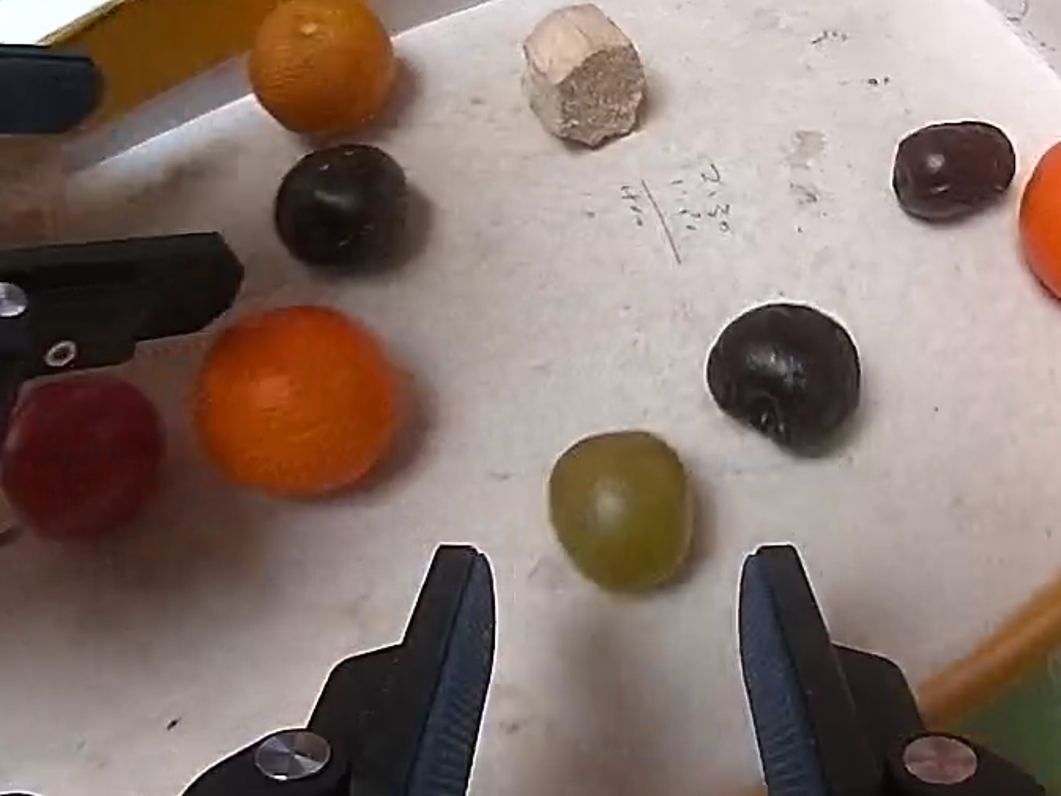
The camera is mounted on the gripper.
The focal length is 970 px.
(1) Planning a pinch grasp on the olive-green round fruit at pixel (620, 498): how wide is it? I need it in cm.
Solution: 2.3
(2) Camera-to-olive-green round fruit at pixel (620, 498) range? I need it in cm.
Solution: 14.8
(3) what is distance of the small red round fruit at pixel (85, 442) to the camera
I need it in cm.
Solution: 15.1
